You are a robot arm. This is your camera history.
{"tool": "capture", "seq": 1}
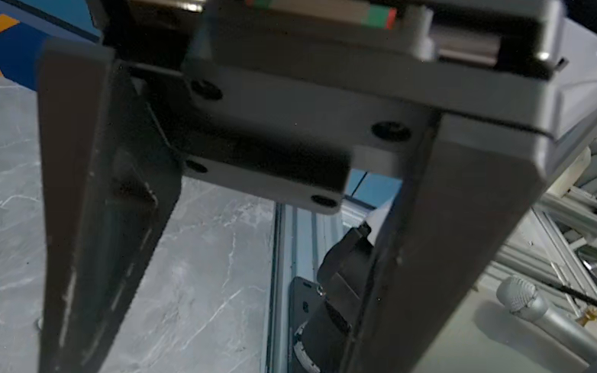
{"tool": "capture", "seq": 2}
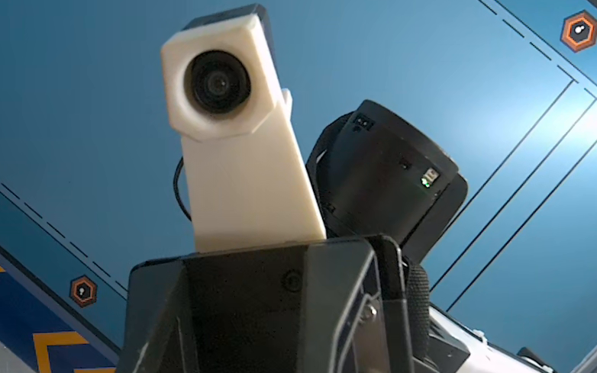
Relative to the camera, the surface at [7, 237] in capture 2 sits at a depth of 71 cm.
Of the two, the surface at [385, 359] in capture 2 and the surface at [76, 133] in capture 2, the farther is the surface at [76, 133] in capture 2.
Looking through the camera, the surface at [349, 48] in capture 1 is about 10 cm away.
